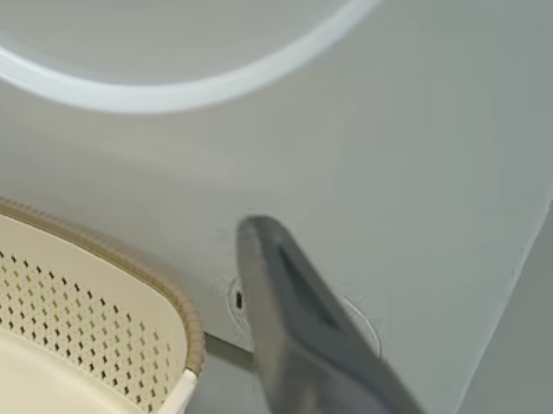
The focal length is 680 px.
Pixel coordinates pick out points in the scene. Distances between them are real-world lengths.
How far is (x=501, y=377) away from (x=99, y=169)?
342 millimetres

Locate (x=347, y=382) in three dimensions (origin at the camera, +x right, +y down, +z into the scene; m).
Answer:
(0.007, 0.020, 0.083)

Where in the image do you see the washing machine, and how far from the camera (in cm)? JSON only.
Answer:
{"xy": [370, 24], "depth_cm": 32.8}

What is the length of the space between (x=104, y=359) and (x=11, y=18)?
25.3 centimetres

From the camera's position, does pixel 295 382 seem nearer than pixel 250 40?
Yes

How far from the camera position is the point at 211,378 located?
543 millimetres

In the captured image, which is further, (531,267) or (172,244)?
(531,267)

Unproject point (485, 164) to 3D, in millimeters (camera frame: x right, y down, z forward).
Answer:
(93, -21, 358)

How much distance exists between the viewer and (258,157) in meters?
0.404

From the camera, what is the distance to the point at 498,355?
59.9cm

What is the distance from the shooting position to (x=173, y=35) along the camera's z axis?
1.285 feet

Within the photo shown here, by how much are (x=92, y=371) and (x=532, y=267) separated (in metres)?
0.393

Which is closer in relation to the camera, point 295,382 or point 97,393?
point 295,382

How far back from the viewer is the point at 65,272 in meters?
0.466

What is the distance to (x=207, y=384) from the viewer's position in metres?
0.539

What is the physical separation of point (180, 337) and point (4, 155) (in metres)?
0.201

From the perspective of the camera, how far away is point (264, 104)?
0.376 meters

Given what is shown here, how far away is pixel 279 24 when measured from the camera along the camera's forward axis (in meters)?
0.362
